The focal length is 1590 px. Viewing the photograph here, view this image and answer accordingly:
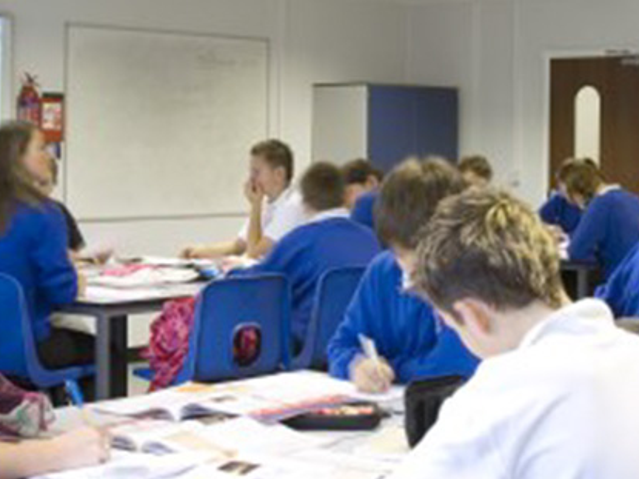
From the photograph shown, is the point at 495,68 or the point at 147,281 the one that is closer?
the point at 147,281

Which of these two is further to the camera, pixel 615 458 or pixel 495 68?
pixel 495 68

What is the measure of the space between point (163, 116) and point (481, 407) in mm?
8127

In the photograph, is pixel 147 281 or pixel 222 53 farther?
pixel 222 53

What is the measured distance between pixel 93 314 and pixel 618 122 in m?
6.39

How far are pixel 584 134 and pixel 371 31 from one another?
5.52ft

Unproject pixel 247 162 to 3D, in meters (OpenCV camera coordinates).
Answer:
(-0.48, -0.51, 10.44)

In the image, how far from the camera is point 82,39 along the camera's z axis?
928 cm

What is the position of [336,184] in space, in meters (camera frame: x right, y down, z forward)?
(0.06, -0.19, 5.48)

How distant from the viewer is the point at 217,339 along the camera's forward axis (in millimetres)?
4788

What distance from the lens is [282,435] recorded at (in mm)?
2799

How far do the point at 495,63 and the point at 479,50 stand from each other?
0.16 metres

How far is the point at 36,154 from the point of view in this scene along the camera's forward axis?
17.9 feet

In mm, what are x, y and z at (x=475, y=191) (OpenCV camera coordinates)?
(207, -64, 2109)

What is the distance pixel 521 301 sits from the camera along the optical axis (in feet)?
6.24

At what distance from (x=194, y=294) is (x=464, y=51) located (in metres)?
6.48

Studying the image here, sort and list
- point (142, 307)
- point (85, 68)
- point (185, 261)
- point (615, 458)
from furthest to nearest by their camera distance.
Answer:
point (85, 68), point (185, 261), point (142, 307), point (615, 458)

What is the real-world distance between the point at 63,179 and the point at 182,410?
6394 millimetres

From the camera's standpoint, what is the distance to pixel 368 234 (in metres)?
5.32

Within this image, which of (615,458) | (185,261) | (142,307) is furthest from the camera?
(185,261)

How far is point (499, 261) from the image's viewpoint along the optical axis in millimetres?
1896

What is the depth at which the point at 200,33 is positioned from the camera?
9979 millimetres

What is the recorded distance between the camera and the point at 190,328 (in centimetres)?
482
